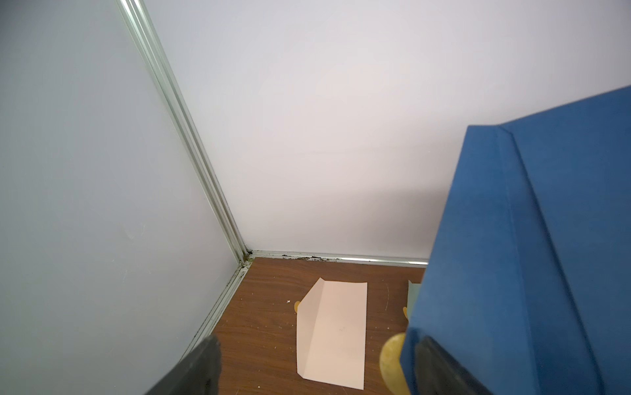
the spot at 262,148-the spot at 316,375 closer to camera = The spot at 316,375.
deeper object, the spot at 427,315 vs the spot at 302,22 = The spot at 302,22.
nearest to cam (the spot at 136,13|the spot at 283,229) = The spot at 136,13.
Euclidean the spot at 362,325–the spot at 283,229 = 31 cm.
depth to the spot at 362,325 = 47 cm.
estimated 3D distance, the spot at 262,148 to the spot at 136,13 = 31 cm.
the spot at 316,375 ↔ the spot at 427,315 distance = 39 cm.
